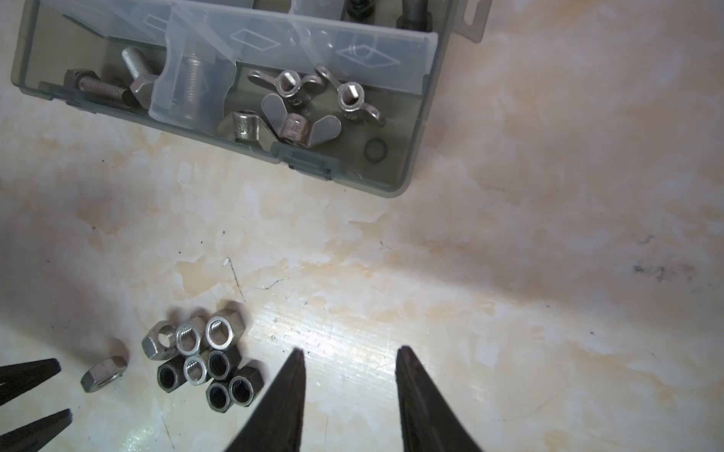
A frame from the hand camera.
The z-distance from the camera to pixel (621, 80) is 146 millimetres.
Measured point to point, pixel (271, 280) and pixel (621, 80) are 245 millimetres apart.
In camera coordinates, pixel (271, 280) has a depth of 190 millimetres.
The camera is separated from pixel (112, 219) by 220 millimetres.
